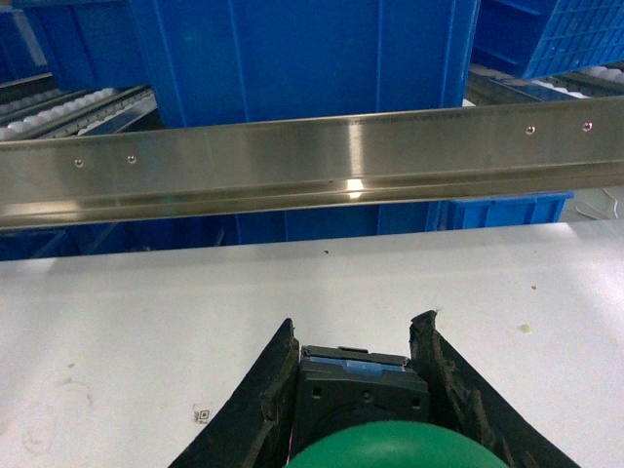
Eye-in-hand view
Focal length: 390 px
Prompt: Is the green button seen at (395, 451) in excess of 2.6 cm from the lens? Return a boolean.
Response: true

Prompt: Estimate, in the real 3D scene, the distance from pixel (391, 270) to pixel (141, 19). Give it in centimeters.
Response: I'd say 35.8 cm.

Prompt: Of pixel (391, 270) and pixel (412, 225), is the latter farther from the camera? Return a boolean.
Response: true

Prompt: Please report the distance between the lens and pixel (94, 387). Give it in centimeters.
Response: About 37.4 cm from the camera.

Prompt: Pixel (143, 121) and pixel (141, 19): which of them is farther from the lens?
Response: Pixel (143, 121) is farther.

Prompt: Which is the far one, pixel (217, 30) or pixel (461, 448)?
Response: Pixel (217, 30) is deeper.

